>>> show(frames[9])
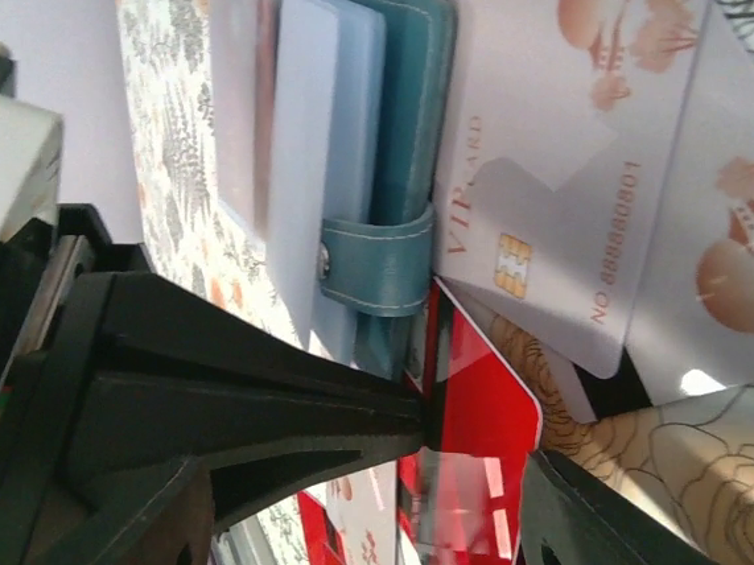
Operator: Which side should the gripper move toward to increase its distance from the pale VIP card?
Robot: left
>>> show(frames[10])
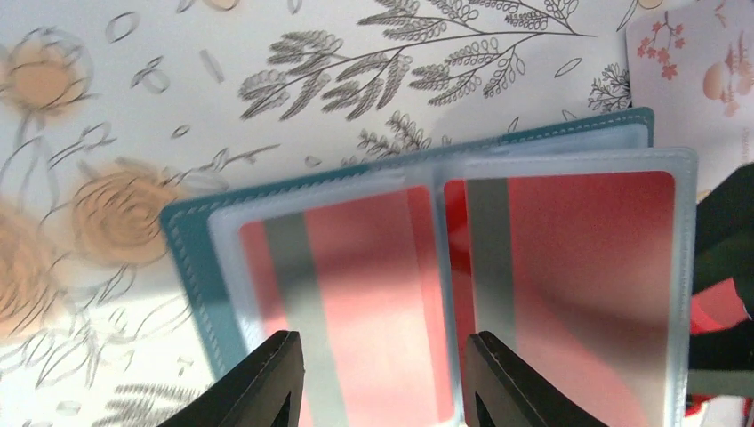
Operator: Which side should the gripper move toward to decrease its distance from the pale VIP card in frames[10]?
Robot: right
